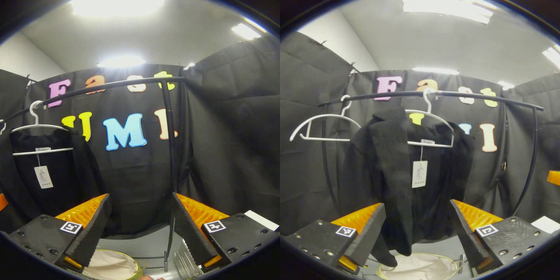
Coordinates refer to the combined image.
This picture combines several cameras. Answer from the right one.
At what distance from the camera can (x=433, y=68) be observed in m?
2.586

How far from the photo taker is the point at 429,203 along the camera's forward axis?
427 mm

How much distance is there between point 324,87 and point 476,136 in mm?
1452

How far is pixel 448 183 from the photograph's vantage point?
43.6 cm

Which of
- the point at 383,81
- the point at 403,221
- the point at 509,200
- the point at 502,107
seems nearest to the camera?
the point at 403,221

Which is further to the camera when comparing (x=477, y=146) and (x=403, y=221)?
(x=477, y=146)

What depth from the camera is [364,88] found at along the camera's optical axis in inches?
44.11

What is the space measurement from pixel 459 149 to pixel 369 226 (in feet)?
1.195

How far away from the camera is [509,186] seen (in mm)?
776

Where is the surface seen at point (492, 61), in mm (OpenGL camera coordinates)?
(1546, 1864, -1756)

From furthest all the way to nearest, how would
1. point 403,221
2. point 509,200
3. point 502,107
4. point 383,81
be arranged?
point 383,81
point 502,107
point 509,200
point 403,221

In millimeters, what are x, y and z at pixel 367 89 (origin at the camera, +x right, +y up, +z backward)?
(-554, 621, -1134)

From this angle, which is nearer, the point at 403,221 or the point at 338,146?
the point at 403,221

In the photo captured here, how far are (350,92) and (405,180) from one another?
50.53 inches

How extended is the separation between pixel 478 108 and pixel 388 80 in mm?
973

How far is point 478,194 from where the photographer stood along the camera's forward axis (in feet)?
2.861

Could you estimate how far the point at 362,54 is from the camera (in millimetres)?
1680

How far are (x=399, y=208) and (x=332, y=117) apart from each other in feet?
3.674

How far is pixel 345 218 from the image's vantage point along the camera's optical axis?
0.081 metres

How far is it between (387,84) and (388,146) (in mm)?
1199

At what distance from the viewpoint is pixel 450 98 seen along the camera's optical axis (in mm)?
1135

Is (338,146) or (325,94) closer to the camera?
(325,94)

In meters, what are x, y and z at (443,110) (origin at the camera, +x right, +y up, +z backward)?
(0.223, 0.315, -1.130)
